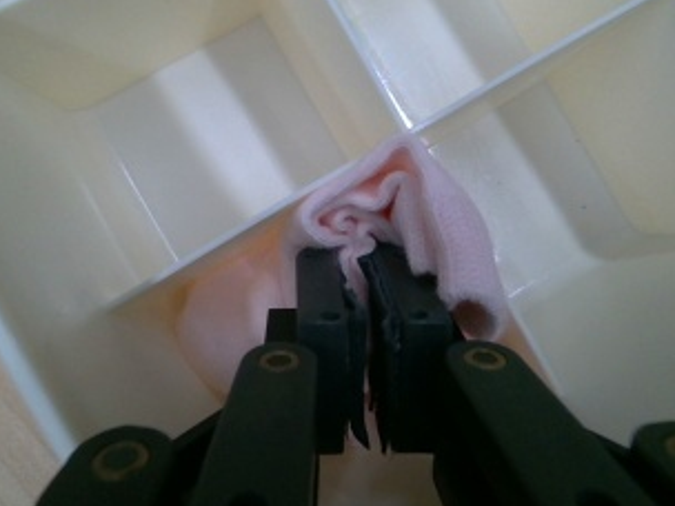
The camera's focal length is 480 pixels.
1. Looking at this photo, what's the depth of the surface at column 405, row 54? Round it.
About 6 inches.
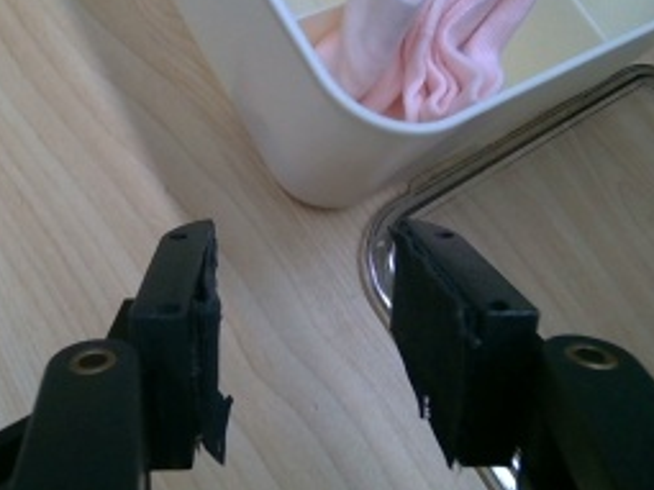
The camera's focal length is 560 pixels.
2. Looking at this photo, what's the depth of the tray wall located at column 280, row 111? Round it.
About 7 inches.
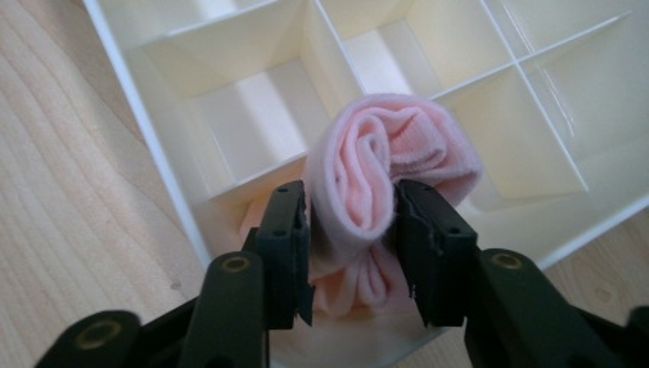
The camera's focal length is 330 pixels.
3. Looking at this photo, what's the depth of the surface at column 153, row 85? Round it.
About 4 inches.
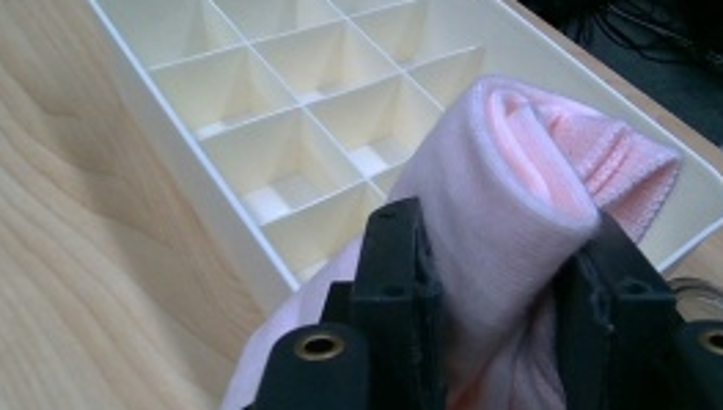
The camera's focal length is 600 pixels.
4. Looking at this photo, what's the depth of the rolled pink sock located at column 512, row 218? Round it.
About 3 inches.
